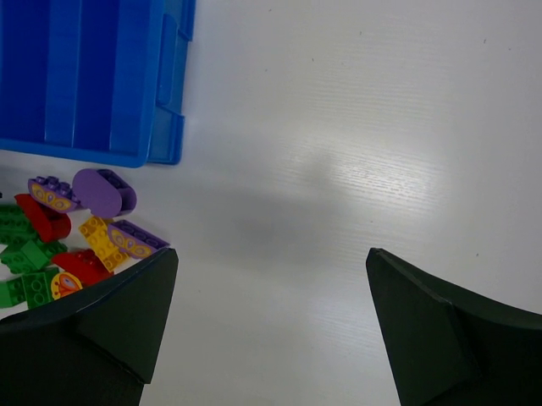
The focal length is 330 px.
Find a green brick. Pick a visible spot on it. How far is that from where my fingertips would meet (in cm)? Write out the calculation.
Where the fingertips would meet: pixel (270, 255), depth ≈ 14.9 cm
Green brick: pixel (12, 291), depth ≈ 38.7 cm
Forward = object depth − fingertip depth = 38.7 − 14.9 = 23.8 cm
Right of the fingertips ≈ -30.8 cm
Down from the fingertips ≈ 7.8 cm
Straight-line distance = √(forward² + right² + down²) = √(23.8² + (-30.8)² + 7.8²) = 39.7 cm
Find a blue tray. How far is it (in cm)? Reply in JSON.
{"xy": [93, 68], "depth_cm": 33.5}
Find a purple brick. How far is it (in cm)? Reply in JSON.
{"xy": [132, 240], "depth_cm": 35.5}
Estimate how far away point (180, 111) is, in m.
0.364
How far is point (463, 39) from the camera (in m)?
0.324
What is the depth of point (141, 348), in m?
0.109
